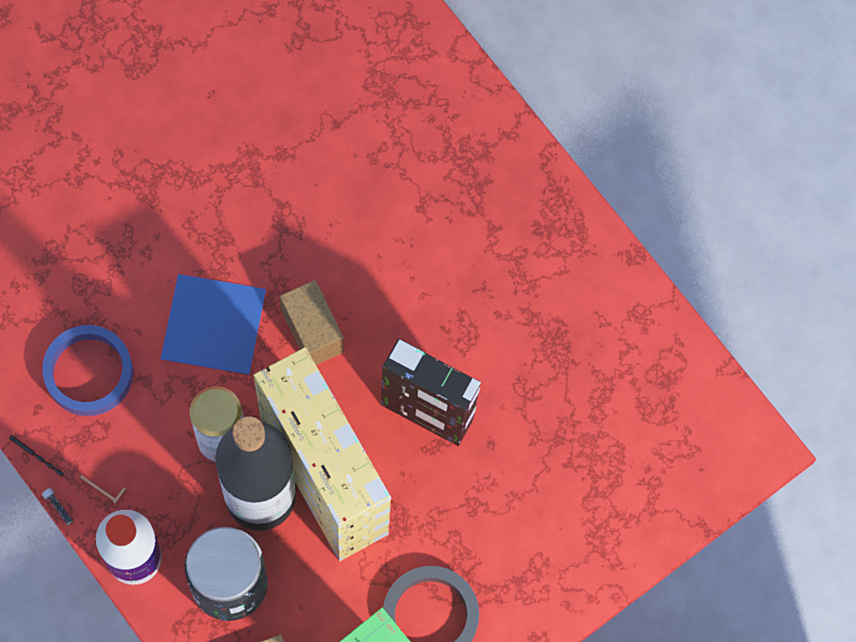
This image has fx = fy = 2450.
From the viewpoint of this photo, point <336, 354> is 2.66 m away.
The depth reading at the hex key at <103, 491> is 2.61 m.
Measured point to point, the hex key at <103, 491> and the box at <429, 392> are 0.38 m apart.
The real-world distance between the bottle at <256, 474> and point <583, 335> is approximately 0.46 m.
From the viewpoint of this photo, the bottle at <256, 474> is 2.41 m away.
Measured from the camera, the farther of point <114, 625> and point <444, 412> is point <114, 625>.
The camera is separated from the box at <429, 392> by 2.49 m.
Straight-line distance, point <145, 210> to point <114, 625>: 0.88 m.
